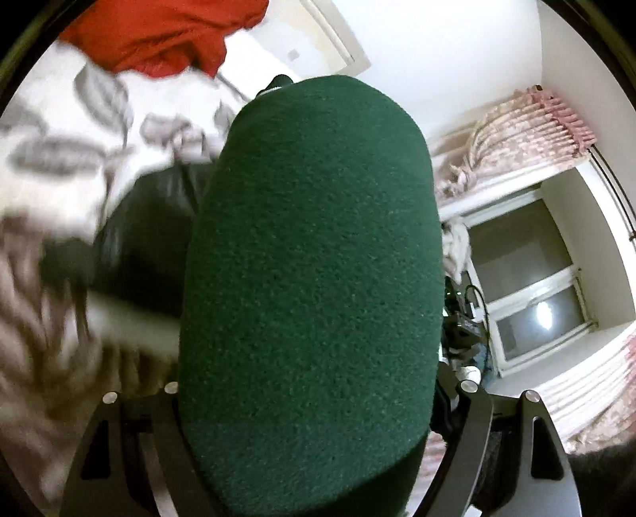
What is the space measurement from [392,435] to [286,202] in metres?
0.075

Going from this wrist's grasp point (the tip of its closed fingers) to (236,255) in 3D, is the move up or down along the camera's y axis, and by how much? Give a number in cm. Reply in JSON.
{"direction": "up", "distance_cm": 3.8}

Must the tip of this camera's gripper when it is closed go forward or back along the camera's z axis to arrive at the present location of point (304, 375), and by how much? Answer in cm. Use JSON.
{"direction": "back", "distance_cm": 7.2}

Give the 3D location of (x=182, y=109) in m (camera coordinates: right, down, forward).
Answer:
(-0.309, -0.363, 0.402)

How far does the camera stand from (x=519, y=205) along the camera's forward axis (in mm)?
1415

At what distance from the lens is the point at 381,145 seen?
70 millimetres

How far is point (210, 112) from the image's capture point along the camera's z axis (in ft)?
1.598

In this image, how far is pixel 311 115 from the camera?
0.067 m

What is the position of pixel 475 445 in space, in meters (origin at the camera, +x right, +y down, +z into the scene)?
(0.050, 0.056, 0.051)

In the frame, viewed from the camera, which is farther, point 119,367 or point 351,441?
point 119,367

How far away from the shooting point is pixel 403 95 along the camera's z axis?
1.239m

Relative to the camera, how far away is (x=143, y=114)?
30.0 cm

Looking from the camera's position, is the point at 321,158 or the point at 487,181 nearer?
the point at 321,158

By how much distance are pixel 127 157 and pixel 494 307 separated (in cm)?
208.7

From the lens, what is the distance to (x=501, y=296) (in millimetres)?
1474

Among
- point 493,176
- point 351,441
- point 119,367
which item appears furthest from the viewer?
point 493,176

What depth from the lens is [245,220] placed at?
0.214 feet

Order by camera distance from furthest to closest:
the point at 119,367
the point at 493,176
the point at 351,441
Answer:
1. the point at 493,176
2. the point at 119,367
3. the point at 351,441

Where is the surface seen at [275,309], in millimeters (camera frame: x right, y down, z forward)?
(-11, 10, 61)

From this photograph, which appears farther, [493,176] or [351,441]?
[493,176]

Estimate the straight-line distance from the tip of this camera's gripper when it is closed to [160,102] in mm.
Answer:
554

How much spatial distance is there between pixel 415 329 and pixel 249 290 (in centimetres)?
4.8

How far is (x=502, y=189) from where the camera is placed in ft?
3.466

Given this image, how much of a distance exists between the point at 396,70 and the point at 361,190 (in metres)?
1.599

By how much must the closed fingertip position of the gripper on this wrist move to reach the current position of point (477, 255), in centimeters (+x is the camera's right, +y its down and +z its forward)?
(123.3, -14.7, 148.5)

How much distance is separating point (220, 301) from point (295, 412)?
0.118 feet
